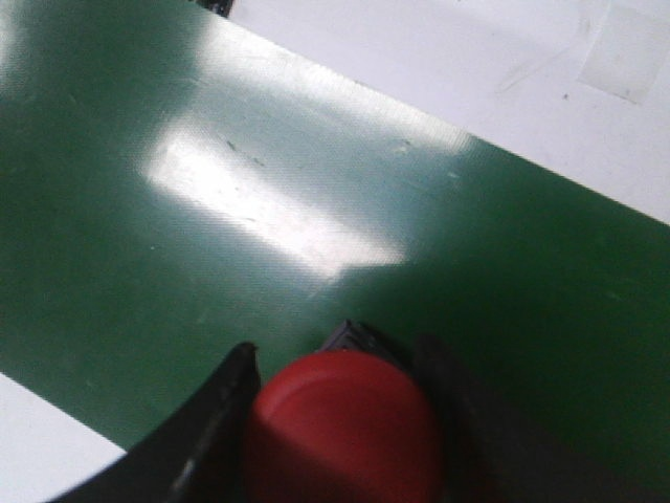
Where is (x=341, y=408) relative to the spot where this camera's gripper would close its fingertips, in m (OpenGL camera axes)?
(0.000, 0.003, 0.029)

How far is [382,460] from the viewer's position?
84mm

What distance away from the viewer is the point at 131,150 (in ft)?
0.590

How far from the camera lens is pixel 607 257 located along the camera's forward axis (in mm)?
159

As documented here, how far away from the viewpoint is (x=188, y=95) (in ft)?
0.587

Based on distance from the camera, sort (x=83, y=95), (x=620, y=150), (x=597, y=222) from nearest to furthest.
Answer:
(x=597, y=222) → (x=83, y=95) → (x=620, y=150)

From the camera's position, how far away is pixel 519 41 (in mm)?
236

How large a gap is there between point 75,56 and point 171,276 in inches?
3.41

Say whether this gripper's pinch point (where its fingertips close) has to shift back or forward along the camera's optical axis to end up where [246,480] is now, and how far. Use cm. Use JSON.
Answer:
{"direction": "back", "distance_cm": 3.0}

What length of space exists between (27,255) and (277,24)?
14.6 cm

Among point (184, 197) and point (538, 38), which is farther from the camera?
point (538, 38)

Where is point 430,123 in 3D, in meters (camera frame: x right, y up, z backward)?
(0.030, 0.038, -0.168)

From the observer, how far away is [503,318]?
162 mm

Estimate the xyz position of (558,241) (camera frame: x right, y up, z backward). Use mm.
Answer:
(69, 0, -161)

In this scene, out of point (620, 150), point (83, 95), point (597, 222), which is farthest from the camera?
point (620, 150)

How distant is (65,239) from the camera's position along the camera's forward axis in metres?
0.180

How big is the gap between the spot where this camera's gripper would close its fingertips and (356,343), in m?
0.046

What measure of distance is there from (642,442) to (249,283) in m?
0.130

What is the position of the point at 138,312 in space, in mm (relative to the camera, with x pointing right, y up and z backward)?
(-68, -25, -176)

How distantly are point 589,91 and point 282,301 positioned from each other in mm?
167

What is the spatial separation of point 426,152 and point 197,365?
0.104 metres

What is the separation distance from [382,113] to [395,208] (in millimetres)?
32

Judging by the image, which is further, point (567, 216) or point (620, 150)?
point (620, 150)

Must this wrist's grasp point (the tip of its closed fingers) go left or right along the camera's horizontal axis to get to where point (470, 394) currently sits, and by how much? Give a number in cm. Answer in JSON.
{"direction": "right", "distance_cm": 2.2}

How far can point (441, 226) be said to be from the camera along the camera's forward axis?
0.166 m

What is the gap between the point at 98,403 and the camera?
0.175 m

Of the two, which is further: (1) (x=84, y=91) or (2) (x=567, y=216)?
(1) (x=84, y=91)
